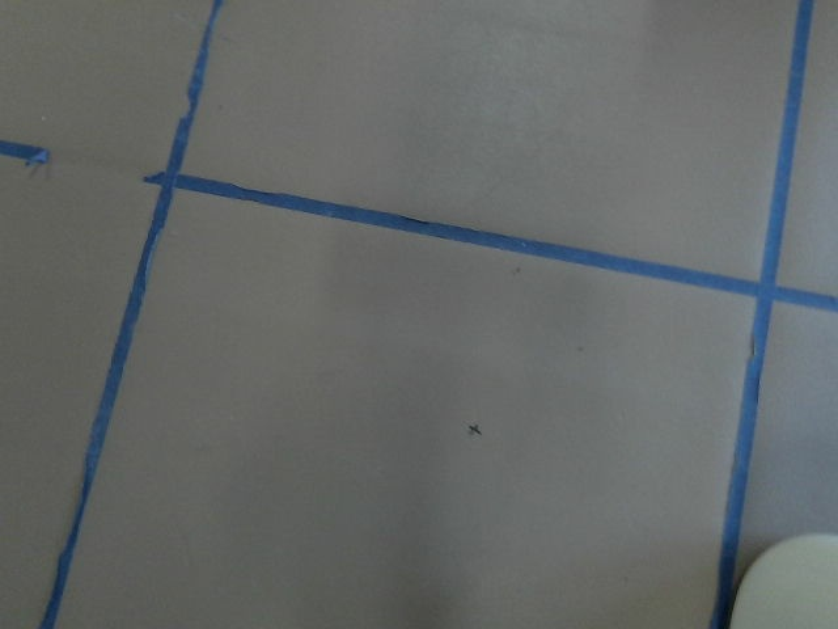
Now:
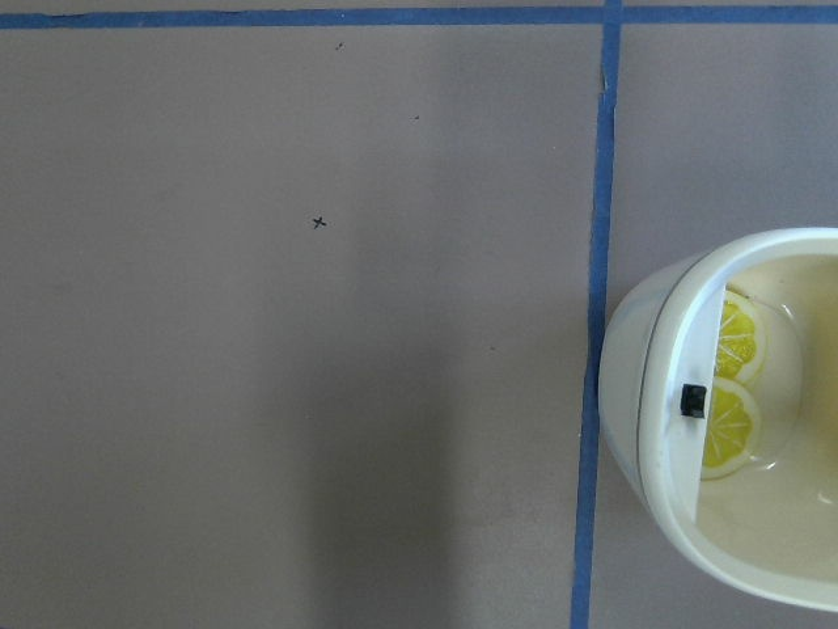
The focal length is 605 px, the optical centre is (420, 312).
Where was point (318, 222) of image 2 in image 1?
[474, 429]
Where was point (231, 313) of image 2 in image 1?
[374, 504]
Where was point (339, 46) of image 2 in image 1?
[516, 270]
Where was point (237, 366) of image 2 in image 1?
[372, 558]
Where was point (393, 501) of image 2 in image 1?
out of view
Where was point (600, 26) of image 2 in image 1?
[754, 299]
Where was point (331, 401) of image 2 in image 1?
[462, 609]
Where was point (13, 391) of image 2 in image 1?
[134, 546]
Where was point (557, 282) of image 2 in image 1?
[693, 525]
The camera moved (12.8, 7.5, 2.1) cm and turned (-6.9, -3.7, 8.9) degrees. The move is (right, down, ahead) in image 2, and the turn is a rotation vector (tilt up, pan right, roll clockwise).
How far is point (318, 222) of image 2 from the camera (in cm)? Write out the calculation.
In image 1: (474, 429)
Lens distortion: small
Corrected for the turn = (474, 429) rotated by (6.9, 3.7, -8.9) degrees = (524, 343)
Parallax in x = 524 - 318 = 206 px
Pixels from centre = 524 - 420 = 104 px
Depth = (focal length * move right - pixels from centre * move ahead) / parallax = (605 * 12.8 - 104 * 2.1) / 206 = (7744 - 218.4) / 206 = 7525.6 / 206 = 36.5 cm
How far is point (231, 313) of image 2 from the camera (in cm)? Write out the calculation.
In image 1: (374, 504)
Lens distortion: small
Corrected for the turn = (374, 504) rotated by (6.9, 3.7, -8.9) degrees = (438, 428)
Parallax in x = 438 - 231 = 207 px
Pixels from centre = 438 - 420 = 18 px
Depth = (focal length * move right - pixels from centre * move ahead) / parallax = (605 * 12.8 - 18 * 2.1) / 207 = (7744 - 37.8) / 207 = 7706.2 / 207 = 37.2 cm
